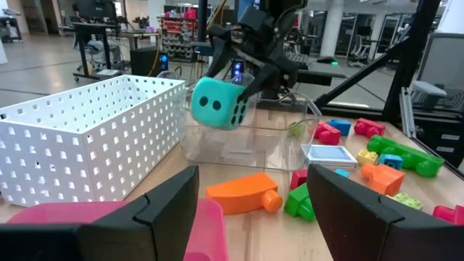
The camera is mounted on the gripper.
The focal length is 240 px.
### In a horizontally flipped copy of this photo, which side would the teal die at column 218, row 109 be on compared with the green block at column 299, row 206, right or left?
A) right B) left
A

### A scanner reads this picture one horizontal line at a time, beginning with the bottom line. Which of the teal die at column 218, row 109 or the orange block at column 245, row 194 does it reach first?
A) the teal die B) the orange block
B

